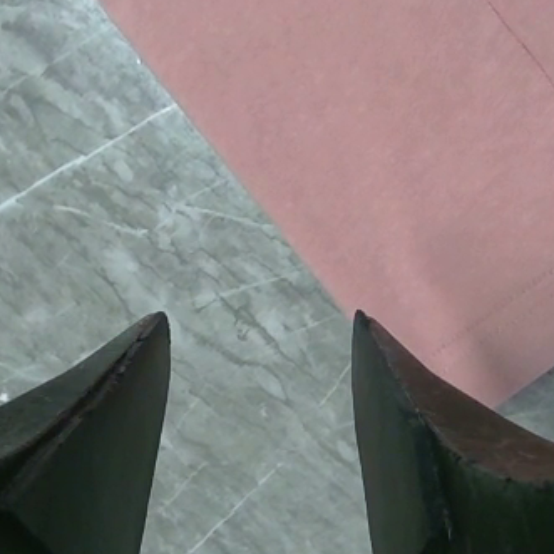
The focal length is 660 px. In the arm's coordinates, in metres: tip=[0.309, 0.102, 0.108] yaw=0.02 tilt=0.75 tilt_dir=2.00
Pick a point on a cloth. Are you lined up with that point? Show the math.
Cloth: pixel (429, 47)
Going straight down, the gripper lands at: (358, 252)
Gap right in the image ≈ 0.021 m
Gap up in the image ≈ 0.070 m
Image right, in the arm's axes = (cos(yaw), sin(yaw)) = (cos(0.02), sin(0.02)) = (1.000, 0.020)
Image up, in the arm's axes = (-sin(yaw), cos(yaw)) = (-0.020, 1.000)
Move = gap right · image right + gap up · image up = 0.021 · (1.000, 0.020) + 0.070 · (-0.020, 1.000) = (0.020, 0.070) m
Target = tip + move = (0.309, 0.102) + (0.020, 0.070) = (0.329, 0.172) m
Length of the move = √(0.020² + 0.070²) = 0.073 m
Lined up (within 0.02 m)? 0.073 ≥ 0.02, so no
